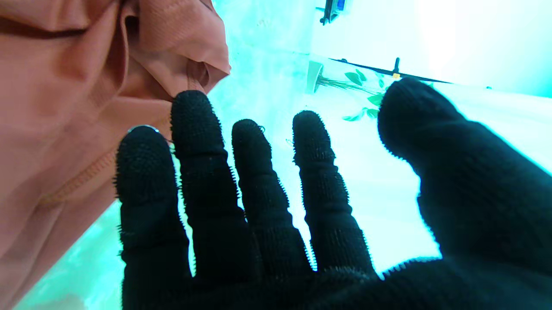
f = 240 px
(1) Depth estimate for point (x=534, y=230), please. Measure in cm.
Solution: 4.4
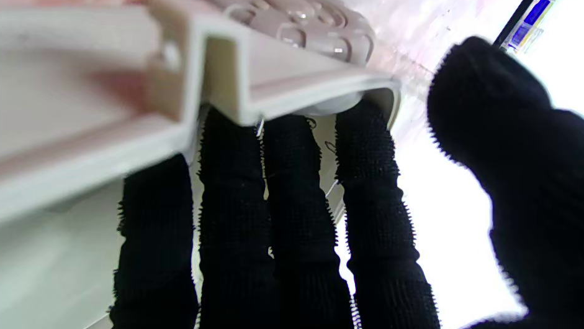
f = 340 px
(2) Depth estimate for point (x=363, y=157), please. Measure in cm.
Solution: 10.8
